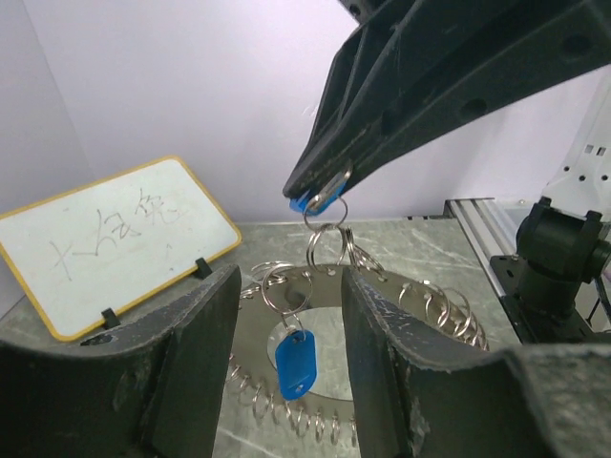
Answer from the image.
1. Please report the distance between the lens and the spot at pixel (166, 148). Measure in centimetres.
I'd estimate 71.6 cm.
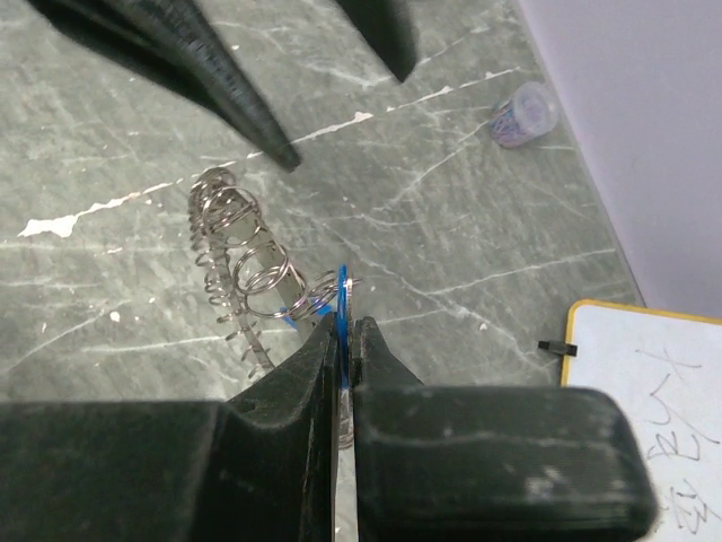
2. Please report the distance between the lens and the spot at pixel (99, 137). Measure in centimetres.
I'd estimate 35.7 cm.
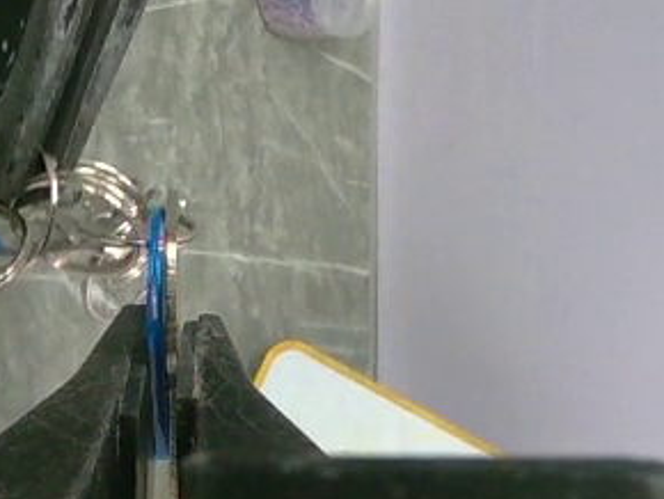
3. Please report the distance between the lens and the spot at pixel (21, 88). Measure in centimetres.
I'd estimate 12.2 cm.
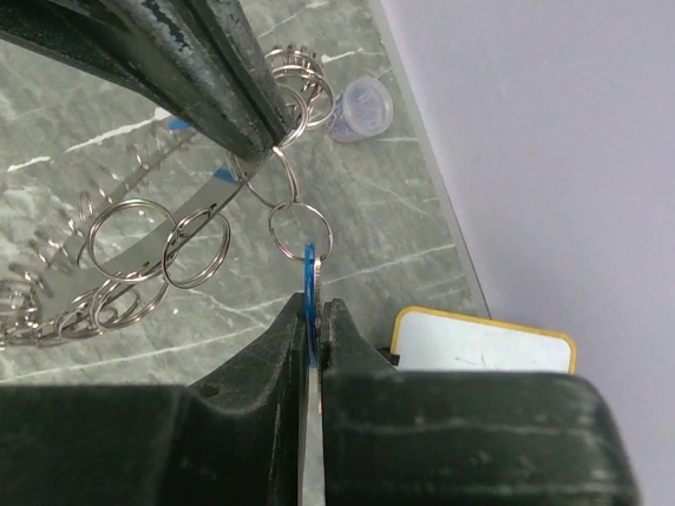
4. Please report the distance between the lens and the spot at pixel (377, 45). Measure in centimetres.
I'd estimate 55.0 cm.
